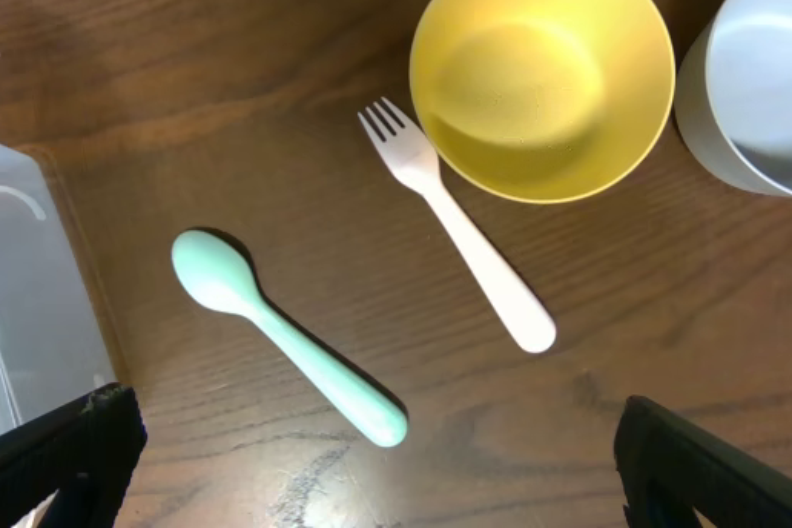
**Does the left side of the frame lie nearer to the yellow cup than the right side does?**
no

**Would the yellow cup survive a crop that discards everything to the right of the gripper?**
no

